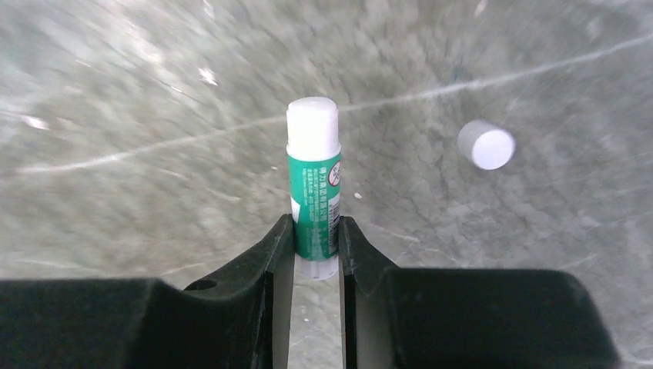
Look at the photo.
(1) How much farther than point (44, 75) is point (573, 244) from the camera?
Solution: 1.5 in.
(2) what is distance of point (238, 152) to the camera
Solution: 7.0 in.
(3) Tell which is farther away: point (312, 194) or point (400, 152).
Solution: Point (400, 152).
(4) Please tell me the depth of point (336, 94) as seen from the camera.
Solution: 6.5 in.
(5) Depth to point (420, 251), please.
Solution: 7.9 in.
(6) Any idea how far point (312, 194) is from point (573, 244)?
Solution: 6.9 in.
